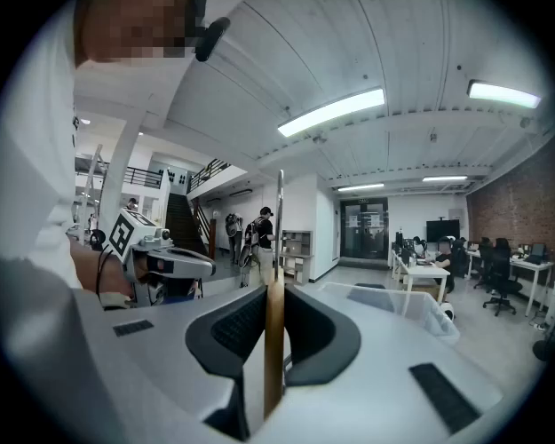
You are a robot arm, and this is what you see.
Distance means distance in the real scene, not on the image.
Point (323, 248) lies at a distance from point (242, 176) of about nine feet.
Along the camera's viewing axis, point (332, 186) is twelve feet out.
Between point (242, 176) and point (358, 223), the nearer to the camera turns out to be point (242, 176).
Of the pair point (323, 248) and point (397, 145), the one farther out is point (323, 248).
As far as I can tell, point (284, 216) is thirteen feet from the camera.
